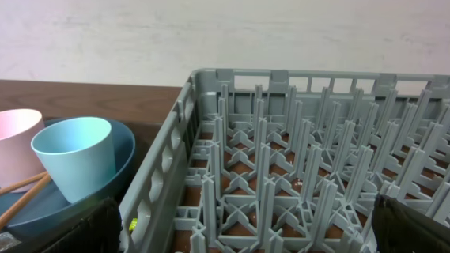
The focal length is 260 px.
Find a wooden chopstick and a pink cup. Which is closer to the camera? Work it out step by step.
Wooden chopstick: pixel (6, 216), depth: about 23.5 cm
Pink cup: pixel (17, 125), depth: about 31.0 cm
Depths: 23.5 < 31.0
Closer to the camera: wooden chopstick
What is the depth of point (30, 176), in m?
0.30
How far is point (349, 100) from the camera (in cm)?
41.5
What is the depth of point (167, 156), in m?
0.27
